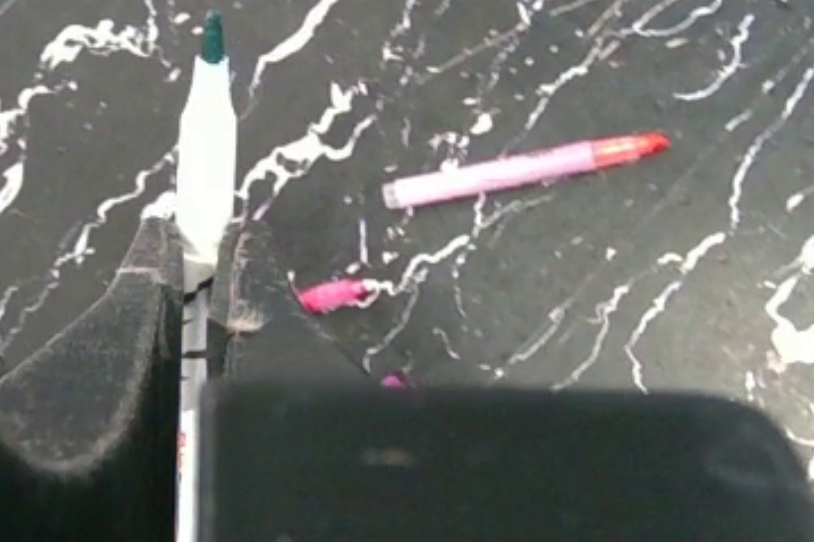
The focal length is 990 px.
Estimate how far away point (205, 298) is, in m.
0.128
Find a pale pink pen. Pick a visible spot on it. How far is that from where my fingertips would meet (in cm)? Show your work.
Where the fingertips would meet: pixel (208, 242), depth: about 14.9 cm
Pale pink pen: pixel (574, 159), depth: about 36.1 cm
Forward = object depth - fingertip depth = 36.1 - 14.9 = 21.2 cm
Right of the fingertips: about 12.3 cm
Down from the fingertips: about -0.5 cm
Total distance = sqrt(forward^2 + right^2 + down^2) = sqrt(21.2^2 + 12.3^2 + (-0.5)^2) = 24.5 cm
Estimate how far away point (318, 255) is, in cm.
40.3
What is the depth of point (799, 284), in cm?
32.7
